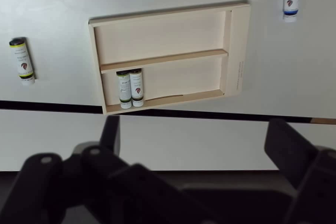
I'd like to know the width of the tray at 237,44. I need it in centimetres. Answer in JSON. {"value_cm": 19.1}
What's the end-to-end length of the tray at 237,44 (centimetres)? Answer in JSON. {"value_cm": 29.0}
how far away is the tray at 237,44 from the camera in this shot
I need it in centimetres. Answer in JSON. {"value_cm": 51.9}
